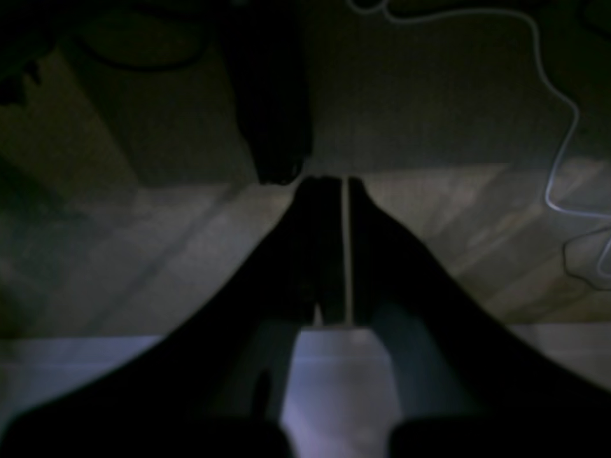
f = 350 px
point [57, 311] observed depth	1122 mm
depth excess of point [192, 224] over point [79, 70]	236 mm
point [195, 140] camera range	673 mm
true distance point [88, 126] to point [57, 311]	719 mm
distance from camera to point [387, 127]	629 mm
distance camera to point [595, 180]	688 mm
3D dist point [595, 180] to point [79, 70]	1000 mm
